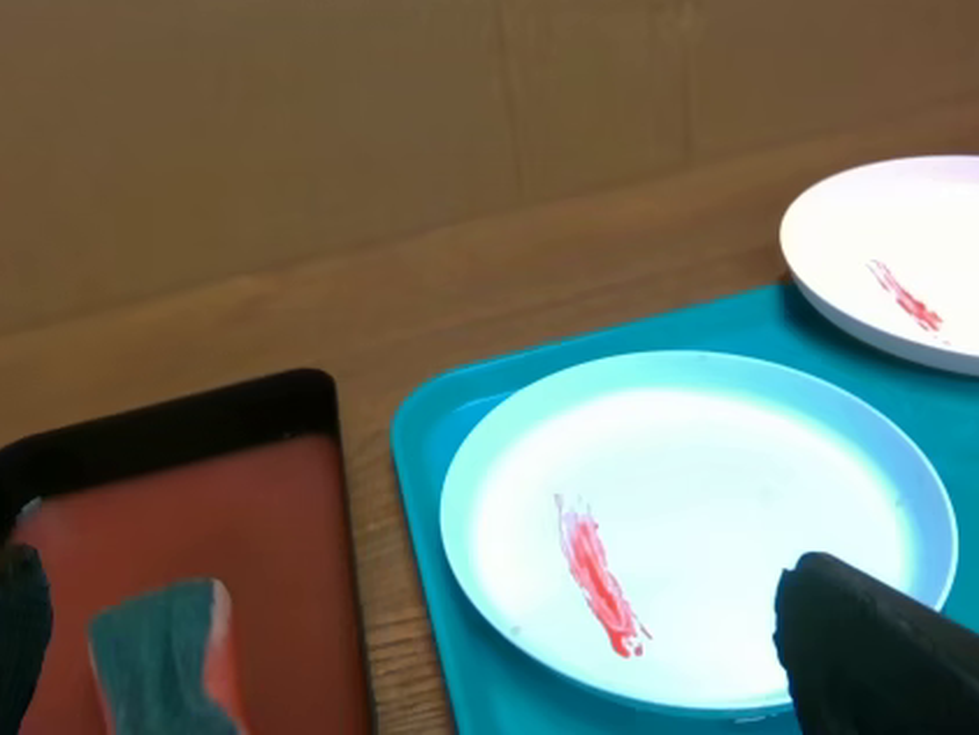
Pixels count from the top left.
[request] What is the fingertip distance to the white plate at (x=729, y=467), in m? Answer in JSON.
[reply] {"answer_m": 0.268}
